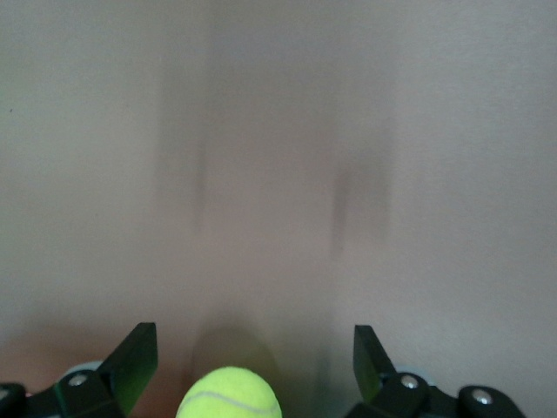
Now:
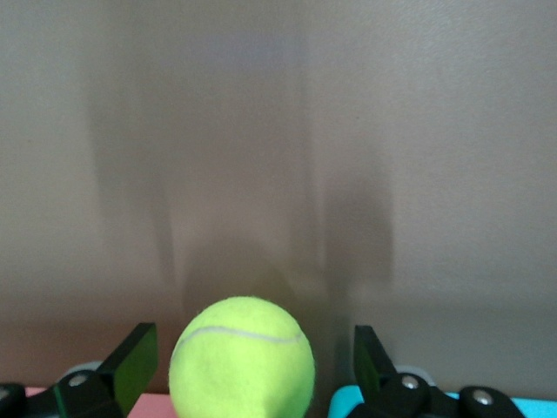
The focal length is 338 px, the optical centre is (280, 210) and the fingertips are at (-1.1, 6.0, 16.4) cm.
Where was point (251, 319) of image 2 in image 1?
[241, 392]
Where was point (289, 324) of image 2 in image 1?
[268, 397]
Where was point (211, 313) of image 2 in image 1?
[212, 380]
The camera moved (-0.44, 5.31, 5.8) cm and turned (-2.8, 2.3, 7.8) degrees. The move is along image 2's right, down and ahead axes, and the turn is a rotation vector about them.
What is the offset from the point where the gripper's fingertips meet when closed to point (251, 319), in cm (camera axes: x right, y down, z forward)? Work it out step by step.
In image 1: (241, 392)
Lens distortion: small
Without the rotation = (241, 392) rotated by (2.8, -2.3, -7.8) degrees = (252, 376)
Shift in y = 376 - 319 = 57 px
Pixels from centre = 376 - 210 = 166 px
Depth = (focal length * move down - pixels from centre * move ahead) / shift = (338 * 5.31 - 166 * 5.8) / 57 = (1794.78 - 962.8) / 57 = 831.98 / 57 = 14.6 cm
Right of the camera = (x - centre x) * depth / focal length = (251 - 280) * 14.6 / 338 = -1.3 cm
Down from the camera = (y - centre y) * depth / focal length = (319 - 210) * 14.6 / 338 = 4.7 cm
Offset = (right, down, depth) - fingertips = (-1.3, 4.7, 14.6) - (-1.1, 6.0, 16.4) = (-0.2, -1.3, -1.8) cm
Is that point where the fingertips would close? maybe
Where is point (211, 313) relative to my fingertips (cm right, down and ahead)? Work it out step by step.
In image 1: (212, 380)
Lens distortion: small
Without the rotation = (212, 380) rotated by (2.8, -2.3, -7.8) degrees = (222, 369)
Shift in y = 369 - 313 = 56 px
Pixels from centre = 369 - 210 = 159 px
Depth = (focal length * move down - pixels from centre * move ahead) / shift = (338 * 5.31 - 159 * 5.8) / 56 = (1794.78 - 922.2) / 56 = 872.58 / 56 = 15.6 cm
Right of the camera = (x - centre x) * depth / focal length = (211 - 280) * 15.6 / 338 = -3.2 cm
Down from the camera = (y - centre y) * depth / focal length = (313 - 210) * 15.6 / 338 = 4.8 cm
Offset = (right, down, depth) - fingertips = (-3.2, 4.8, 15.6) - (-1.1, 6.0, 16.4) = (-2.1, -1.2, -0.8) cm
Is that point where the fingertips would close? maybe
